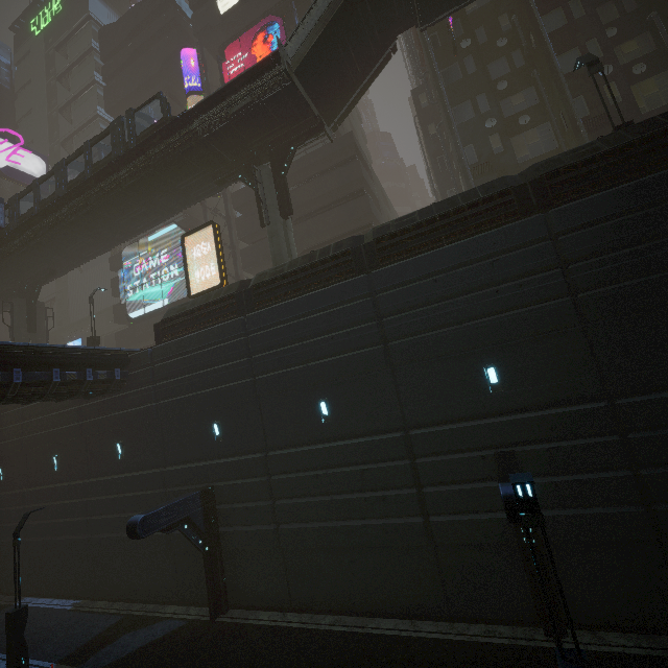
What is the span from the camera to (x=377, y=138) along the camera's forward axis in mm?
74188

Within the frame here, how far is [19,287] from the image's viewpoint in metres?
29.8

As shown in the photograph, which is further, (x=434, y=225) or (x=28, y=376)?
(x=28, y=376)

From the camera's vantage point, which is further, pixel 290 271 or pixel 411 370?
pixel 290 271

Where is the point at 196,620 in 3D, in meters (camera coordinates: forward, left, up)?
(13.54, 5.56, -11.61)

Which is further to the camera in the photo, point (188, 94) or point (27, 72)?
point (27, 72)

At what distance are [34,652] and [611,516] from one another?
21825 millimetres

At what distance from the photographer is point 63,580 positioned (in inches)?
728

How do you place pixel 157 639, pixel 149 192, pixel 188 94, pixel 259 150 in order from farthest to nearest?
1. pixel 188 94
2. pixel 149 192
3. pixel 259 150
4. pixel 157 639

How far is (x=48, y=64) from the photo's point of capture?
179 ft

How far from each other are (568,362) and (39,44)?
88893 millimetres

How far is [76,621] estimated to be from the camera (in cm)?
1543

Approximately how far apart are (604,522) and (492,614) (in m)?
4.44

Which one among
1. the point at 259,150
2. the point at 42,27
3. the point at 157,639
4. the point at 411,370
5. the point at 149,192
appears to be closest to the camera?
the point at 411,370

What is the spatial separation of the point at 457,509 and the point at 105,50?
5878 cm

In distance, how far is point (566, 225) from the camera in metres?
10.3

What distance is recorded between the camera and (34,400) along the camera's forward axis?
582 inches

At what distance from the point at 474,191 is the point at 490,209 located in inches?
39.8

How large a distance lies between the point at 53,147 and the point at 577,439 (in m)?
72.9

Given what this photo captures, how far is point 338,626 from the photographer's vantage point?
1145 cm

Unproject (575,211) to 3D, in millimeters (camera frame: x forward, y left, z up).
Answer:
(10195, -7376, 3744)

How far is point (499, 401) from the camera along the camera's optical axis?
10.7 metres

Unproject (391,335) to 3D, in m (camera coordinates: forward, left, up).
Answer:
(12.13, -2.10, -0.06)
